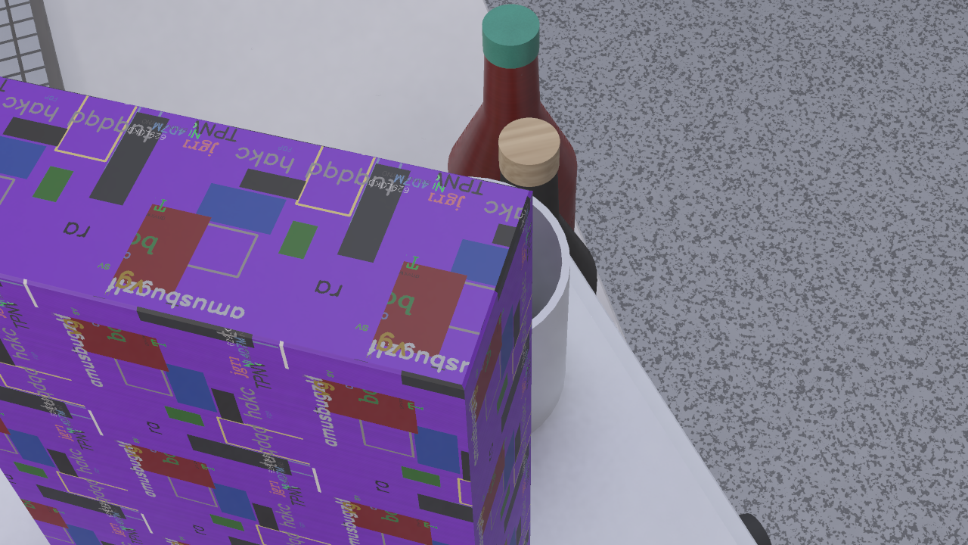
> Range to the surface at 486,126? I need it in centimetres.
79.0
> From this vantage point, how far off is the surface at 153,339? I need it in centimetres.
34.9
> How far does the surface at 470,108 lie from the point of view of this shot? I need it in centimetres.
110.7
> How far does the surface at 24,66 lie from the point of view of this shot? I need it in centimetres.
112.1
